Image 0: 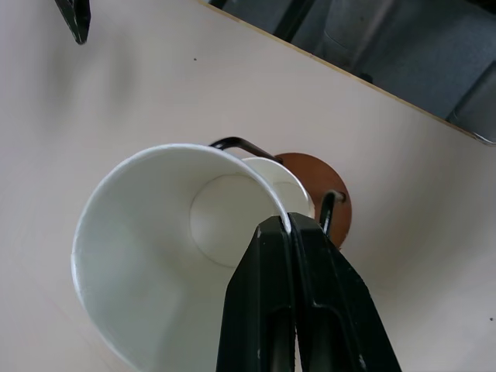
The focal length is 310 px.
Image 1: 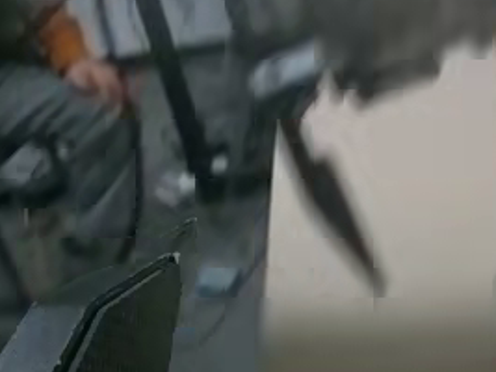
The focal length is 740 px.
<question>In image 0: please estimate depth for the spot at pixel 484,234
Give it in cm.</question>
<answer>23.8</answer>
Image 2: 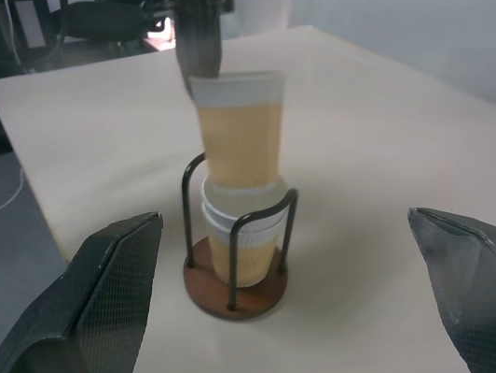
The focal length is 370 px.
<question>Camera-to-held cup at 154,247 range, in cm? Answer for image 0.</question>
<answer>13.1</answer>
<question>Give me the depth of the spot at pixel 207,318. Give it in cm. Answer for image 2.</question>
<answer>32.9</answer>
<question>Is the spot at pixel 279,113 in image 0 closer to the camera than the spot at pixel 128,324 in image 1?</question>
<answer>no</answer>
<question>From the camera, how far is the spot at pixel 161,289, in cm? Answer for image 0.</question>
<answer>12.6</answer>
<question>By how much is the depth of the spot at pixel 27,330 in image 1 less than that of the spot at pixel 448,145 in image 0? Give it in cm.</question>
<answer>17.0</answer>
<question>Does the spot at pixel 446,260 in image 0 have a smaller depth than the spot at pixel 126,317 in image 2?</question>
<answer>no</answer>
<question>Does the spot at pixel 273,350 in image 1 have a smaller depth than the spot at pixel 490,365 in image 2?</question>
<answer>no</answer>
